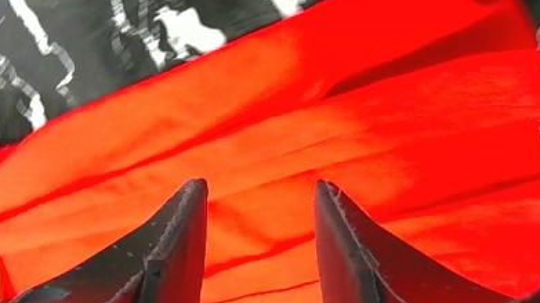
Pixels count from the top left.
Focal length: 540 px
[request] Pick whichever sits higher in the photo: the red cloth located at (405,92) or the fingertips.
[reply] the red cloth located at (405,92)
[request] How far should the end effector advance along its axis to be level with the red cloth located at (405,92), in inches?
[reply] 2.4 inches
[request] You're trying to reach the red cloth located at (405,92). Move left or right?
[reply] right
